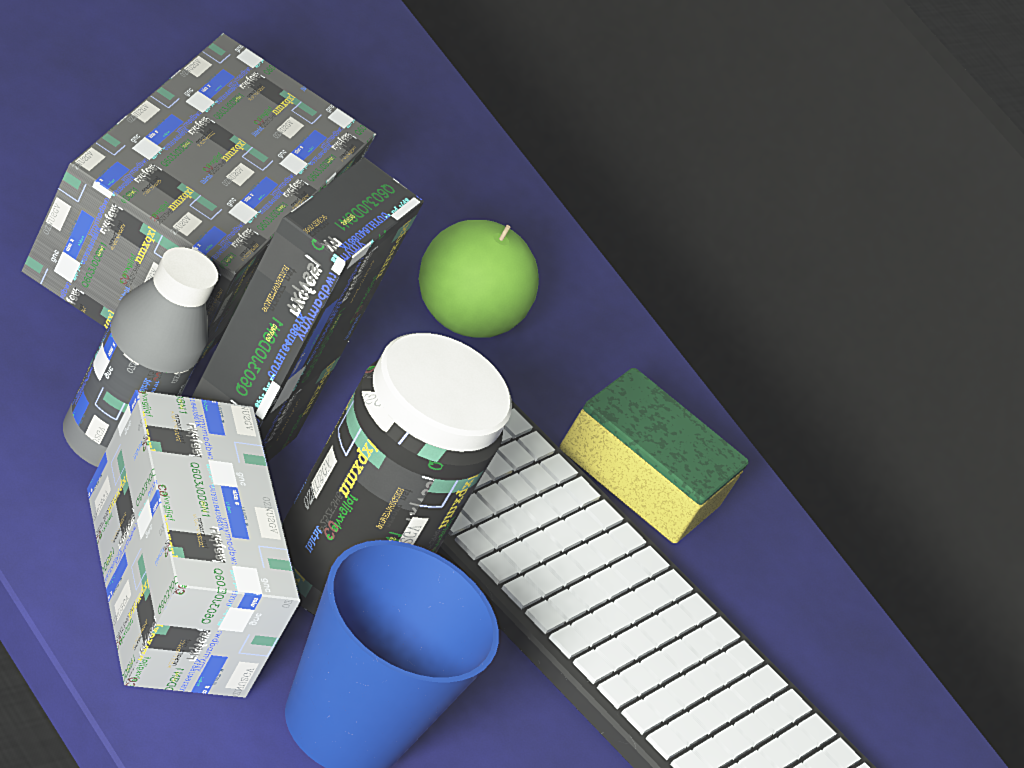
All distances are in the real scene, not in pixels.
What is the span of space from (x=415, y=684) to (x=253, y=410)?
19.1cm

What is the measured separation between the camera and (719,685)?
5.790 ft

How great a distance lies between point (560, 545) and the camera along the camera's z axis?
1.793 metres

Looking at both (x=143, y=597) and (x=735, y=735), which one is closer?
(x=143, y=597)

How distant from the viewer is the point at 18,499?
1666 millimetres

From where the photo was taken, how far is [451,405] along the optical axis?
1619 mm

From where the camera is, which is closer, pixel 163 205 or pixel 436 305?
pixel 163 205

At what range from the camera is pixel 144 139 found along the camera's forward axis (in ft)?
5.855

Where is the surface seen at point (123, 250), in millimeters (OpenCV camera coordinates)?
(-209, -72, 1757)

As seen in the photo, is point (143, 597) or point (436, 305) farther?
point (436, 305)

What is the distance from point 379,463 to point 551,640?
0.173m

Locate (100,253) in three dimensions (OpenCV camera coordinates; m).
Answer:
(-0.223, -0.071, 1.764)

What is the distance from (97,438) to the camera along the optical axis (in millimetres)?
1696

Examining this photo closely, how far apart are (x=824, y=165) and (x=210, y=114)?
54.6 centimetres

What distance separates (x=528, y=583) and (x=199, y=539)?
0.237 meters

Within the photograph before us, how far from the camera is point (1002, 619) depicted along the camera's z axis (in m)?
2.155

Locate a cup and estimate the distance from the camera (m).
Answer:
(404, 630), 1.648 m

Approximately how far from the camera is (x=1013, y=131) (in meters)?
2.108
